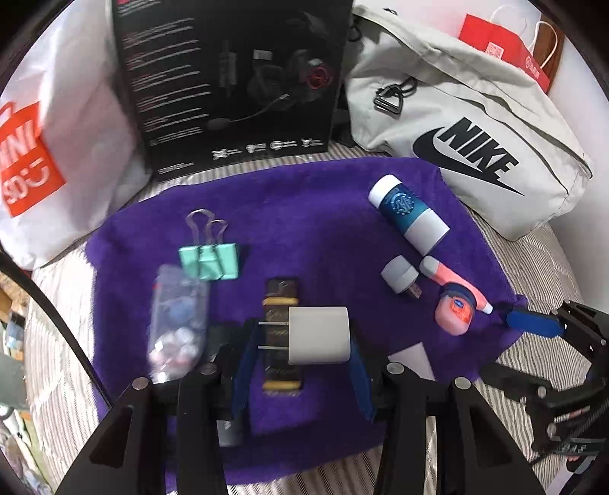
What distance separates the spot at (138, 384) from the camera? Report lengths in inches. 2.5 in
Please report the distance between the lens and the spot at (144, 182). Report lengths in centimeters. 20.9 cm
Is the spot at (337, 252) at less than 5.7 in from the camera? nope
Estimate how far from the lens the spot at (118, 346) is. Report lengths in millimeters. 119 mm
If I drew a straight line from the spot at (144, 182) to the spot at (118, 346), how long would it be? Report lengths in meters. 0.182 m
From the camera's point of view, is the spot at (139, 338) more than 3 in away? yep
